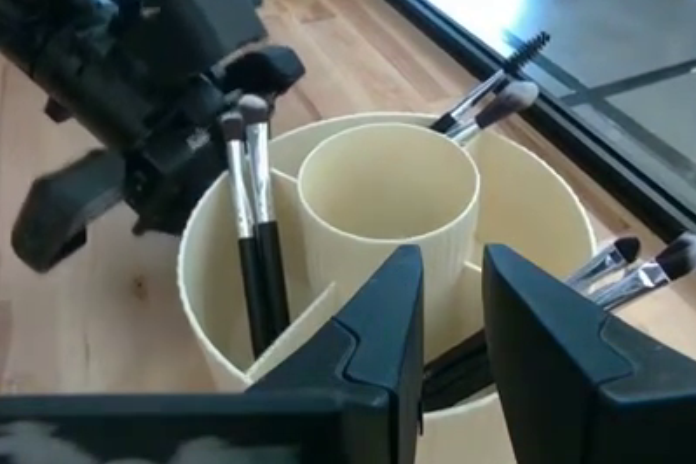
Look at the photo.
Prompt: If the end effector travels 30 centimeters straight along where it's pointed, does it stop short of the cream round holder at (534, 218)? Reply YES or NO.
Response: NO

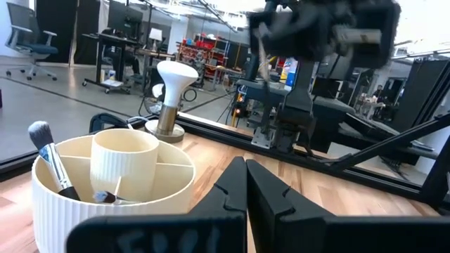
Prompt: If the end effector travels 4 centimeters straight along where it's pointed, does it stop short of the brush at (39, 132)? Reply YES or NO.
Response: YES

